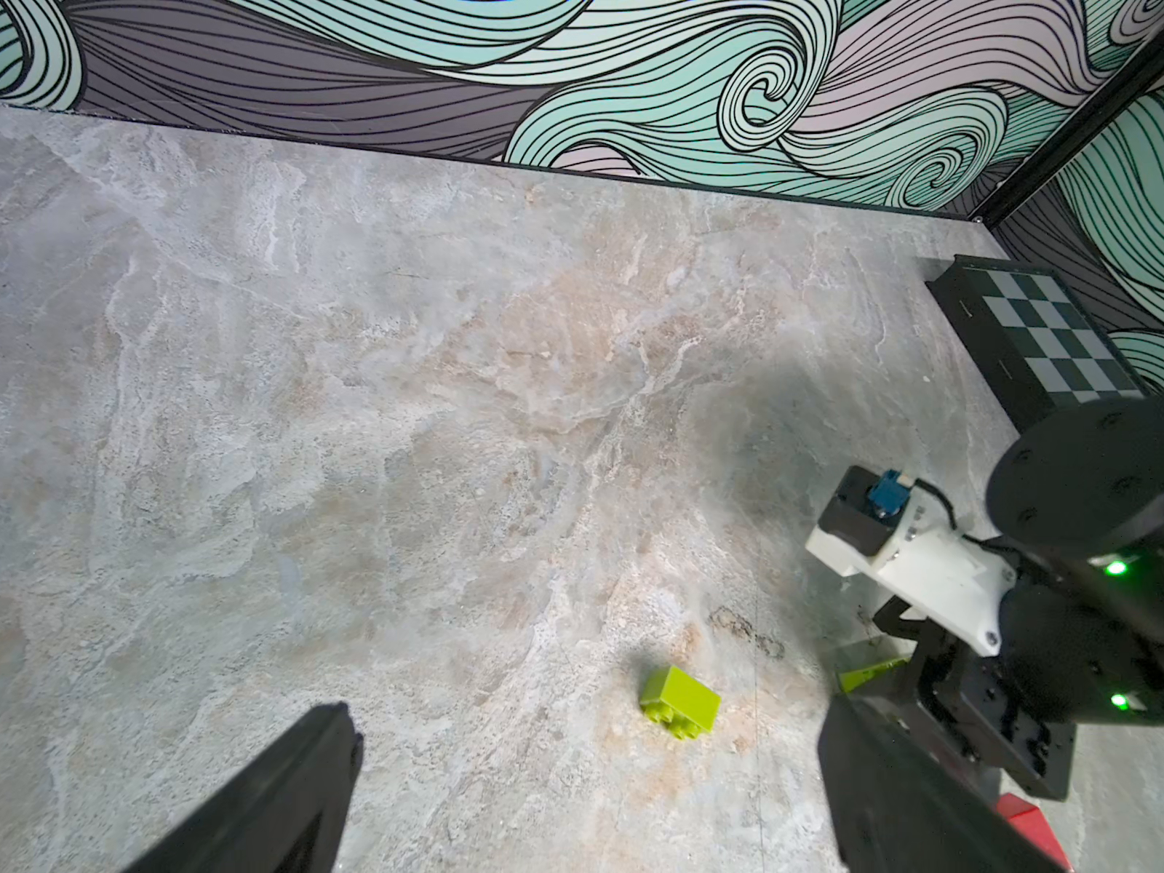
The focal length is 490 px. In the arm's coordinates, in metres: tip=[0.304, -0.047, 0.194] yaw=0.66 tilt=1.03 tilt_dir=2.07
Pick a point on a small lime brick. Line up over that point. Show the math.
Small lime brick: pixel (679, 704)
Spot straight below the gripper: (492, 744)
Gap right in the image: about 0.095 m
Gap up in the image: about 0.017 m
Image right, in the arm's axes = (cos(yaw), sin(yaw)) = (cos(0.66), sin(0.66)) = (0.790, 0.613)
Image up, in the arm's axes = (-sin(yaw), cos(yaw)) = (-0.613, 0.790)
Move = gap right * image right + gap up * image up = 0.095 * (0.790, 0.613) + 0.017 * (-0.613, 0.790) = (0.065, 0.072) m
Target = tip + move = (0.304, -0.047) + (0.065, 0.072) = (0.369, 0.025) m
Distance to move = sqrt(0.065^2 + 0.072^2) = 0.097 m
Lined up already (within 0.02 m)? 0.097 >= 0.02, so no
